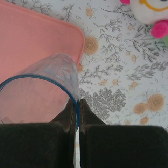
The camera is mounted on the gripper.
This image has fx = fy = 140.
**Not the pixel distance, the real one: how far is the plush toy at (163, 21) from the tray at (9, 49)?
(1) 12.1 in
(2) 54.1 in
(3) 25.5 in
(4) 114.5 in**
1

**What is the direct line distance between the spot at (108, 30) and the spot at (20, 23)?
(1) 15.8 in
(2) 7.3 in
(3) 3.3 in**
2

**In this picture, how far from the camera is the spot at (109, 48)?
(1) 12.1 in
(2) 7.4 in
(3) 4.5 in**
1

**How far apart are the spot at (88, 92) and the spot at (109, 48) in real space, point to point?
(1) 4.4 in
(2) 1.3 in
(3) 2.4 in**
1

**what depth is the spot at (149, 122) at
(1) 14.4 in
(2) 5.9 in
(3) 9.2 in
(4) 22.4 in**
1

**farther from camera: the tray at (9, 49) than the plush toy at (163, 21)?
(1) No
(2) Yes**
2

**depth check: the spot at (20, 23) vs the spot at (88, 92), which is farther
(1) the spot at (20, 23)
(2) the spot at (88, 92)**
2

